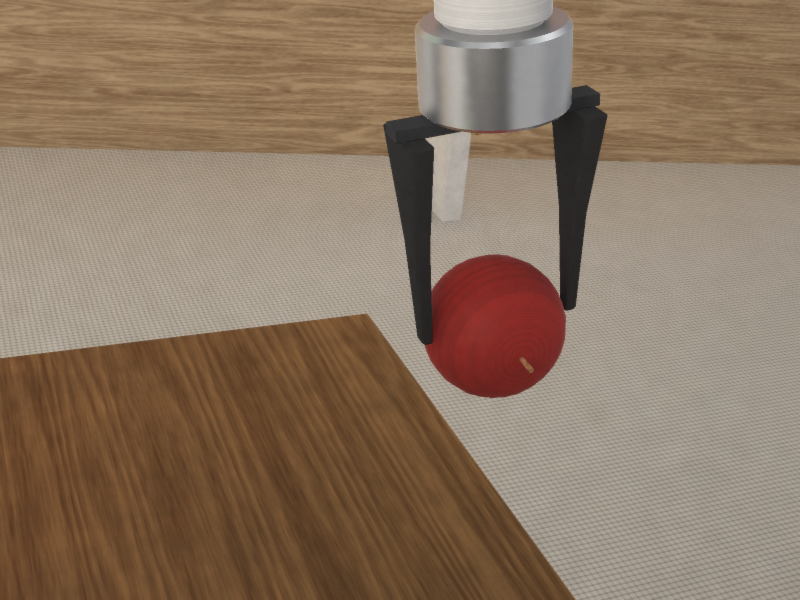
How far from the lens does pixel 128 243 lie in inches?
113.56

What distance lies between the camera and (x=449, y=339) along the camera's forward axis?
50.1 cm

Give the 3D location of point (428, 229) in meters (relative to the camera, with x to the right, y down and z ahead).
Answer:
(0.012, -0.030, 0.471)

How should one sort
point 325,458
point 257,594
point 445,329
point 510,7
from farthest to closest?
point 325,458 → point 257,594 → point 445,329 → point 510,7

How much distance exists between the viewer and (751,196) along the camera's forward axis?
3.56 meters

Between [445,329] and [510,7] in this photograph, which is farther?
[445,329]

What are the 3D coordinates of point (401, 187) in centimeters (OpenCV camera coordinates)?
(0.1, -4.8, 46.9)

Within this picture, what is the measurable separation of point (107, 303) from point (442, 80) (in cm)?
227.9

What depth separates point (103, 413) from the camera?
3.146 feet

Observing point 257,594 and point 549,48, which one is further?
point 257,594

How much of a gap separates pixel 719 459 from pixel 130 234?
5.311 feet

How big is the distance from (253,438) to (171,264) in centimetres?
192.3

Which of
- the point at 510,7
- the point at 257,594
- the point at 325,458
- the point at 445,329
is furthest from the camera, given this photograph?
the point at 325,458

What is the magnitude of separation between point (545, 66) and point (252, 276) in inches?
94.12

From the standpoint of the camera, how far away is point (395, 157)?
18.31 inches

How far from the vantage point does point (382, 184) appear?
3387mm

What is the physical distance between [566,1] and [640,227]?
2.529ft

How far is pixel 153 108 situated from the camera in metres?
3.41

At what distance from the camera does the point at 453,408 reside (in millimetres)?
2331

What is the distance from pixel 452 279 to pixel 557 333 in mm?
55

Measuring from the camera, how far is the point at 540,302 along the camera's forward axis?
501 mm

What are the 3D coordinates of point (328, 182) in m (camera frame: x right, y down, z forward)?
(-0.220, -0.361, 3.364)

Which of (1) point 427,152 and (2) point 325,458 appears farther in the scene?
(2) point 325,458
